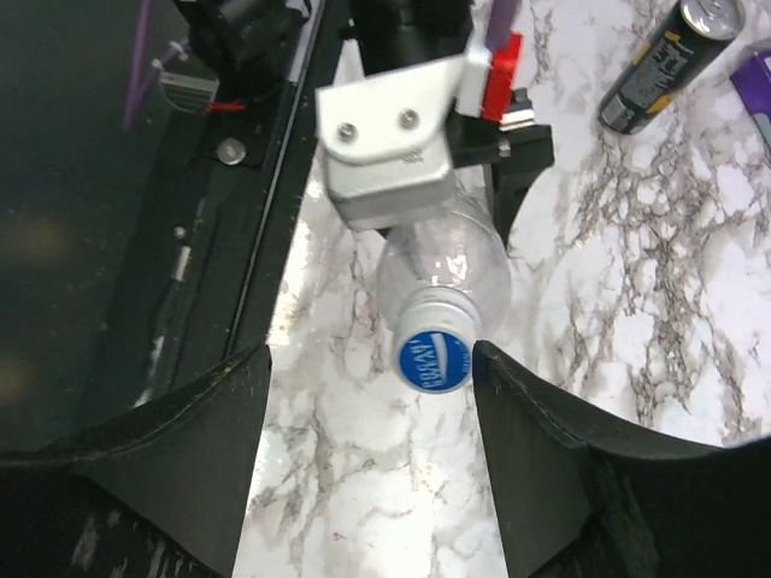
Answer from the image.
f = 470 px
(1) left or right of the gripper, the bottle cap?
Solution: Right.
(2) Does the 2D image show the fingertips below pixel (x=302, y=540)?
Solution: No.
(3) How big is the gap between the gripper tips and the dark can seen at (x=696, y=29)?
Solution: 41.5 cm.
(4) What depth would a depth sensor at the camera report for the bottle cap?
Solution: 15.2 cm.
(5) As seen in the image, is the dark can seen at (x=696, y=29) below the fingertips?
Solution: No.
